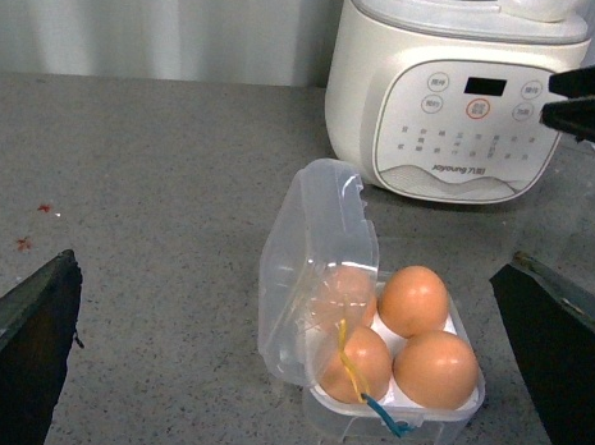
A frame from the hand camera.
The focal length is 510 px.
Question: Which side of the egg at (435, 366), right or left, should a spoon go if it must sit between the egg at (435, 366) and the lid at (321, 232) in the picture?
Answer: Left

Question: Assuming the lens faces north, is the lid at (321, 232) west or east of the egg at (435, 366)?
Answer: West

